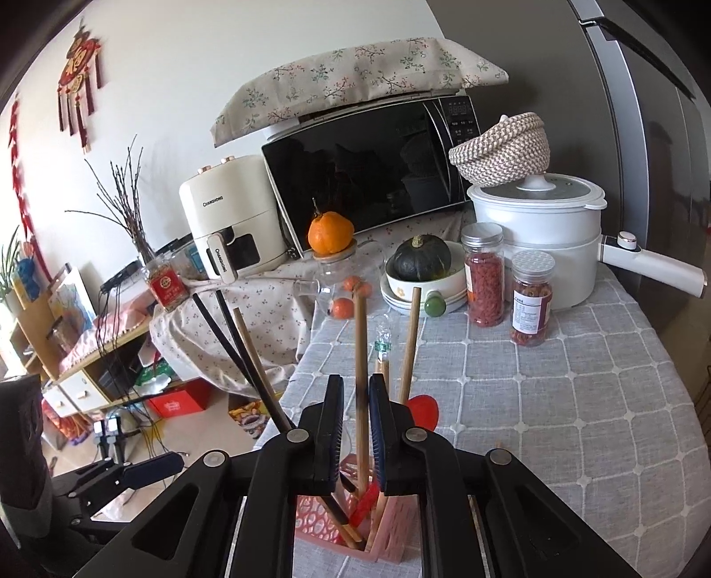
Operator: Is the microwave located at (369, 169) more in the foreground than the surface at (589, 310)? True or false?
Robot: False
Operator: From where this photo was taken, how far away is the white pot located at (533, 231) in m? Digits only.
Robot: 0.288
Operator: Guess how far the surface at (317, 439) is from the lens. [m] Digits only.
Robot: 0.079
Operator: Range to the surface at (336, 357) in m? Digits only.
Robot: 0.430
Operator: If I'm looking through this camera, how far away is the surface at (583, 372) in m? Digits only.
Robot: 0.249
